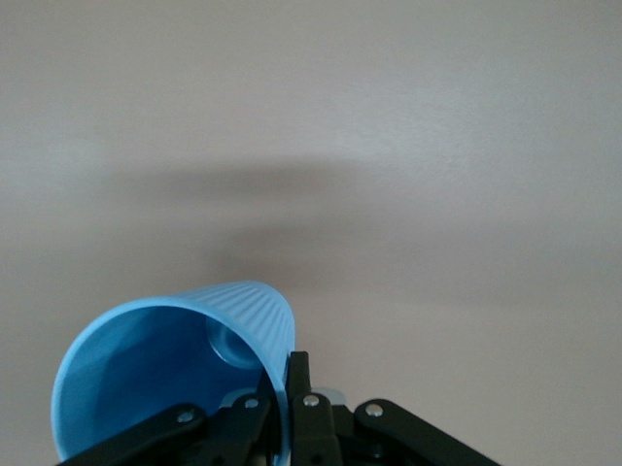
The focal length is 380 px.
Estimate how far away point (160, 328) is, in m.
0.19
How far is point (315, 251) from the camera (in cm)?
36.0
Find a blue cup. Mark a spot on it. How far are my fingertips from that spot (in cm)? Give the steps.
Where the fingertips would meet: at (288, 371), depth ≈ 16.4 cm
Blue cup: at (199, 345), depth ≈ 22.0 cm
Forward = object depth - fingertip depth = 22.0 - 16.4 = 5.6 cm
Right of the fingertips ≈ -5.6 cm
Down from the fingertips ≈ 0.5 cm
Total distance = sqrt(forward^2 + right^2 + down^2) = sqrt(5.6^2 + (-5.6)^2 + 0.5^2) = 7.9 cm
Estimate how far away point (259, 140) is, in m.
0.34
